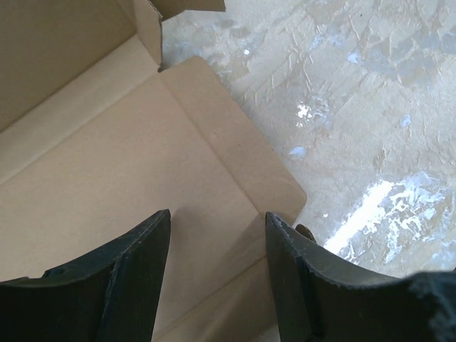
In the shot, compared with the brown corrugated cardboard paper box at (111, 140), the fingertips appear lower.
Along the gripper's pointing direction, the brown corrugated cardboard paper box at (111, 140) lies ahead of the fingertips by 49 millimeters.
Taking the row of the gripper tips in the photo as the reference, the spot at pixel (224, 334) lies below it.
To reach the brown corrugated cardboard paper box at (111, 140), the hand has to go left.
